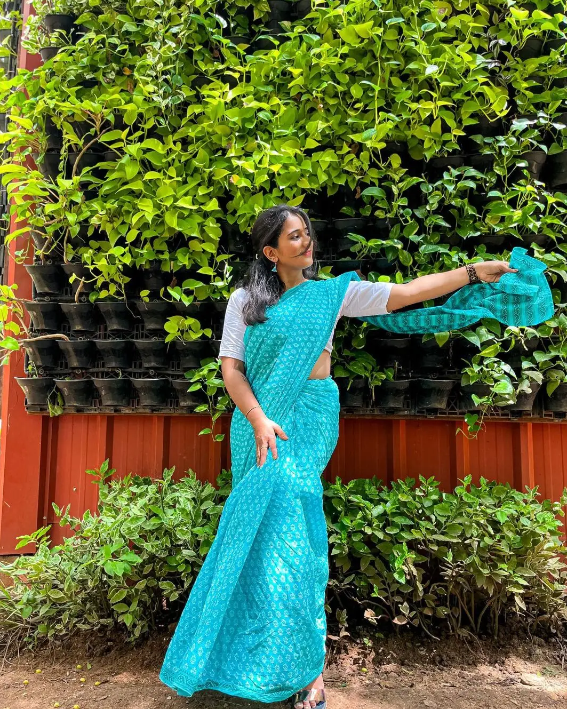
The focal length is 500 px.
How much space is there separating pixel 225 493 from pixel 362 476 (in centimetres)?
73

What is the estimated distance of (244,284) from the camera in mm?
2037

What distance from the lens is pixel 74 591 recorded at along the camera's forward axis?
2.11m

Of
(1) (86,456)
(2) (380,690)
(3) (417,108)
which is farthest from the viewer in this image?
(1) (86,456)

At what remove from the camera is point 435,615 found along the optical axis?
2.11 m

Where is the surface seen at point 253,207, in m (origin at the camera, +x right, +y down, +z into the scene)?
(-0.15, -0.71, 2.40)

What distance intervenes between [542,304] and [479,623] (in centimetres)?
135

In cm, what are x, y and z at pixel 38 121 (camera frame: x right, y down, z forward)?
(-132, -125, 268)

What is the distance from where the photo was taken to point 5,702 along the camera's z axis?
1.83 m

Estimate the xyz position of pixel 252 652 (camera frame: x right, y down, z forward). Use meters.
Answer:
(-0.10, 0.95, 1.59)

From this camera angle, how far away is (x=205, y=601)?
171 centimetres

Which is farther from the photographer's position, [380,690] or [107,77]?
[107,77]

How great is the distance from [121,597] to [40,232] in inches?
74.1

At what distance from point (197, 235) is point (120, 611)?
169cm

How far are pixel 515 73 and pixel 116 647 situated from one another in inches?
125

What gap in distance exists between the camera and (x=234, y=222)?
251cm

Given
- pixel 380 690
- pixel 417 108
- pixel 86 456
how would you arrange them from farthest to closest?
1. pixel 86 456
2. pixel 417 108
3. pixel 380 690

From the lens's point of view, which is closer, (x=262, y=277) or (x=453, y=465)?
(x=262, y=277)

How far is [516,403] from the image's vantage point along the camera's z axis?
2.37 meters

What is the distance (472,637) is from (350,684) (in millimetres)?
566

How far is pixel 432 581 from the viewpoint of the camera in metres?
2.16

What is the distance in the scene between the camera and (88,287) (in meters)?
2.70

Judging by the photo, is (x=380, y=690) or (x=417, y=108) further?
(x=417, y=108)
